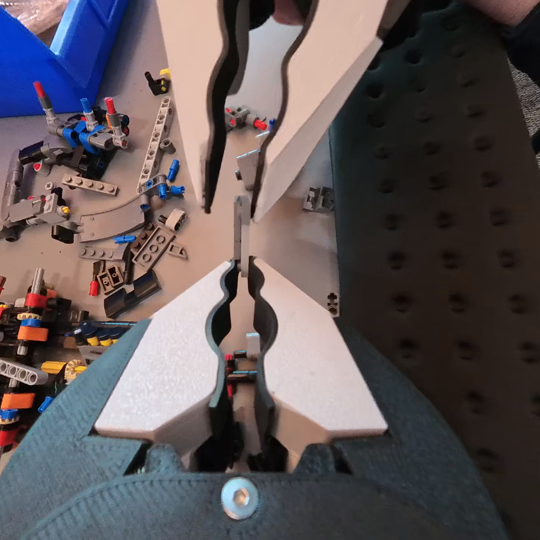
the spot at (260, 52) depth estimate:
0.248 meters
depth to the spot at (489, 404):
0.130 meters
distance from camera to the spot at (512, 43):
0.198 meters
the spot at (50, 176) depth estimate:
0.241 meters
